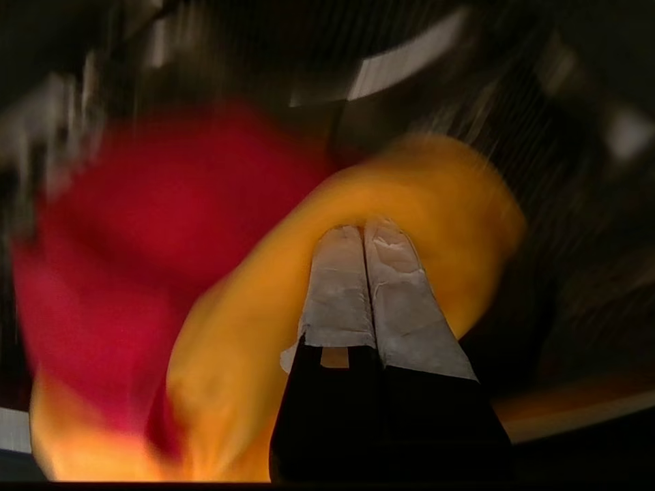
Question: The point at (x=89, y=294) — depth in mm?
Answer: About 171 millimeters from the camera.

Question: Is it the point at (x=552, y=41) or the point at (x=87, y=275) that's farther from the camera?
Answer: Looks like the point at (x=552, y=41).

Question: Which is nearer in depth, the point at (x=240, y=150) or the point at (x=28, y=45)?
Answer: The point at (x=240, y=150) is closer.

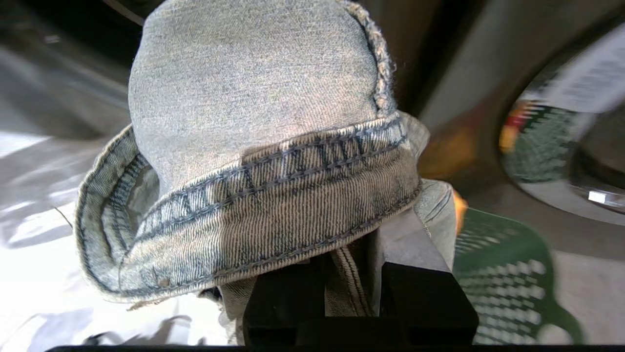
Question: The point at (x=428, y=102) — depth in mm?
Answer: About 381 millimeters from the camera.

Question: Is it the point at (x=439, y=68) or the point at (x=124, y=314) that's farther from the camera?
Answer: Looks like the point at (x=124, y=314).

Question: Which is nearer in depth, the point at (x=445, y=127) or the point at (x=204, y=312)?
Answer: The point at (x=445, y=127) is closer.

